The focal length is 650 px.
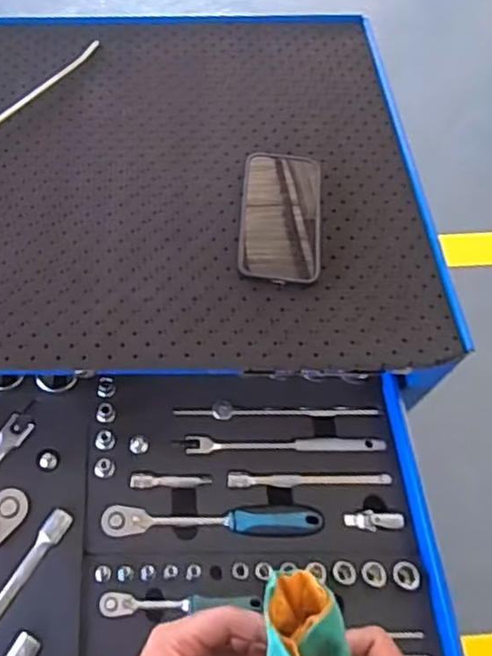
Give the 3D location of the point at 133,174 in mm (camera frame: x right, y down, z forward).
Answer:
(-120, -164, 657)

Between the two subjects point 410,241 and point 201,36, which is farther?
point 201,36

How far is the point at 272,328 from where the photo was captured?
60.0 cm

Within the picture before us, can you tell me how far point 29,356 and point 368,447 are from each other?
1.076 feet

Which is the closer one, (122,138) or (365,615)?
(365,615)

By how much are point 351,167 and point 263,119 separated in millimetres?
111

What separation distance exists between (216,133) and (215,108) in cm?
3.8

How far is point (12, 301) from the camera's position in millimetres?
571

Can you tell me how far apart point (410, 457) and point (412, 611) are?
124 mm

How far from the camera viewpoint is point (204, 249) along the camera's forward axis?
0.626m

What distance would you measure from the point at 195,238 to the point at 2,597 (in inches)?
14.22

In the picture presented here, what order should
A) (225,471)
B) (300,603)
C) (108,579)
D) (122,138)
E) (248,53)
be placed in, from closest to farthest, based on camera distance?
(300,603)
(108,579)
(225,471)
(122,138)
(248,53)

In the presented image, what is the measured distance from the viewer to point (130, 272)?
1.972ft

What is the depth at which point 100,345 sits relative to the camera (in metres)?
0.566

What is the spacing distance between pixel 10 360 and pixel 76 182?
207 millimetres

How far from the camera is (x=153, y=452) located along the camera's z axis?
0.616m

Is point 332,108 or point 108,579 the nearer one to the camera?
point 108,579

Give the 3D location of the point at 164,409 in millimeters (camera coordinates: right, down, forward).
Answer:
(-83, 75, 635)

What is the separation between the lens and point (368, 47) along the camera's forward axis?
804 millimetres

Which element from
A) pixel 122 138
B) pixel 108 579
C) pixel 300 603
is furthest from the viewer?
pixel 122 138

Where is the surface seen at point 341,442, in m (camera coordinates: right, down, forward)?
(0.083, 0.103, 0.656)

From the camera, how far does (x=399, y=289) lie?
63.9 centimetres

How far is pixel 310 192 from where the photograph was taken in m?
0.656
